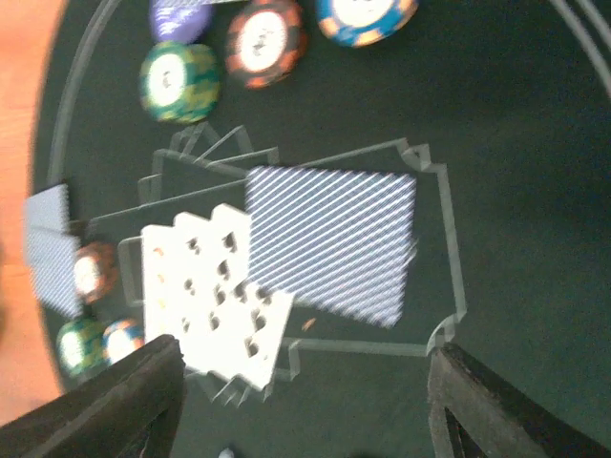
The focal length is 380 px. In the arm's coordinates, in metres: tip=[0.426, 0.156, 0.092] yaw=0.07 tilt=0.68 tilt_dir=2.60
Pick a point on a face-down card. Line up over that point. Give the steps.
Face-down card: at (334, 239)
Spot straight below the gripper: (408, 299)
Gap right in the image: about -0.035 m
Gap up in the image: about 0.022 m
Image right, in the arm's axes = (cos(yaw), sin(yaw)) = (cos(0.07), sin(0.07)) = (0.998, 0.070)
Image up, in the arm's axes = (-sin(yaw), cos(yaw)) = (-0.070, 0.998)
Move = gap right * image right + gap up * image up = -0.035 * (0.998, 0.070) + 0.022 * (-0.070, 0.998) = (-0.036, 0.020) m
Target = tip + move = (0.426, 0.156) + (-0.036, 0.020) = (0.390, 0.176) m
Length of the move = sqrt((-0.036)^2 + 0.020^2) = 0.041 m
Already lined up (within 0.02 m)? 0.041 >= 0.02, so no
